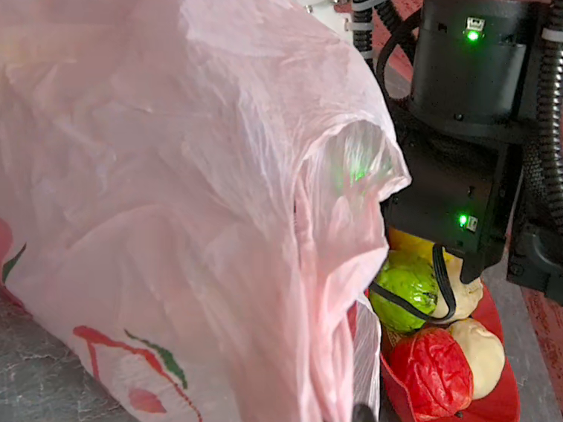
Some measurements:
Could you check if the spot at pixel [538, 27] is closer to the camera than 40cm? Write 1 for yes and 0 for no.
1
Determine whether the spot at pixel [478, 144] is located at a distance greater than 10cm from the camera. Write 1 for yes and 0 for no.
1
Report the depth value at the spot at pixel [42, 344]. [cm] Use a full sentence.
The camera sees the spot at pixel [42, 344] at a depth of 27.4cm.
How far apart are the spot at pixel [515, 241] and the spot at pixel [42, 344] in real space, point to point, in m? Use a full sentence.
Measured point to point, the spot at pixel [515, 241] and the spot at pixel [42, 344] are 0.239m apart.
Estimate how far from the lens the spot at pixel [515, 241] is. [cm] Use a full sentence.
The spot at pixel [515, 241] appears at a camera distance of 23.9cm.
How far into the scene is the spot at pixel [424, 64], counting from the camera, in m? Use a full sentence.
From the lens, the spot at pixel [424, 64] is about 0.235m away.
